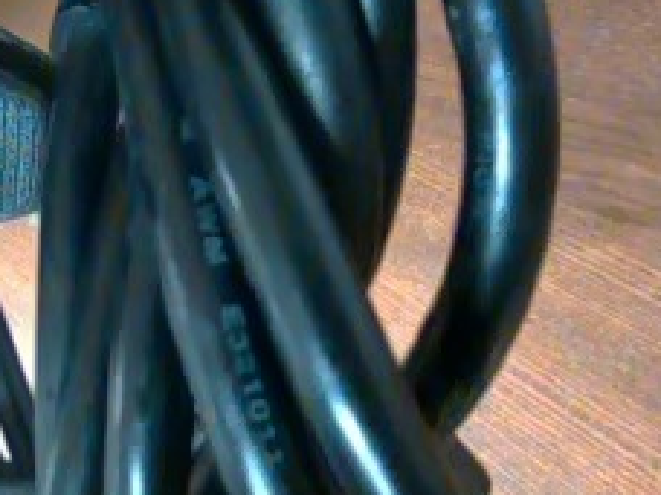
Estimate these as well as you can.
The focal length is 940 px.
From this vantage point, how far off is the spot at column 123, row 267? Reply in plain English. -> From where the picture was taken, the spot at column 123, row 267 is about 3.4 in away.
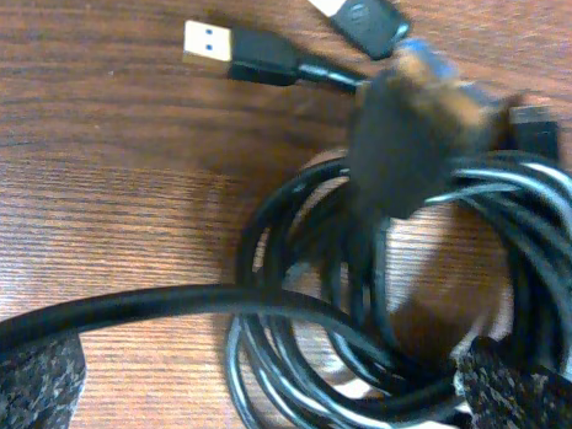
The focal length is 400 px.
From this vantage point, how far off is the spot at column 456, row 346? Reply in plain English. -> From where the picture was taken, the spot at column 456, row 346 is about 6.2 in away.
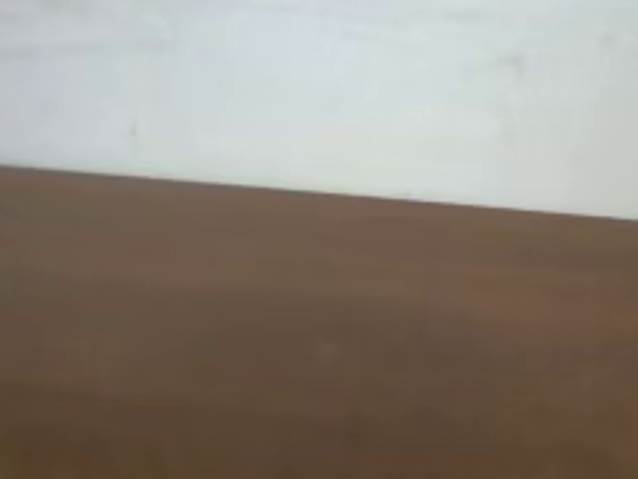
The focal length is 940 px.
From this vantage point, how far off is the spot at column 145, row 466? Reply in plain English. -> From where the picture was taken, the spot at column 145, row 466 is about 15.8 in away.
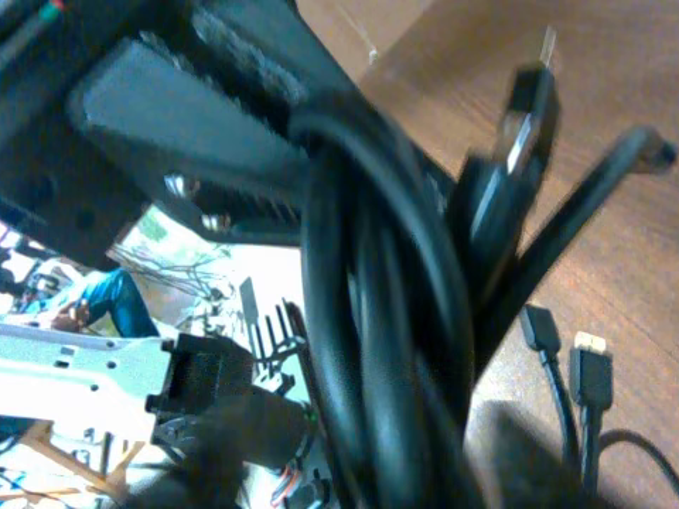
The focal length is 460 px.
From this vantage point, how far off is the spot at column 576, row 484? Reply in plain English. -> From where the picture was taken, the spot at column 576, row 484 is about 2.3 in away.
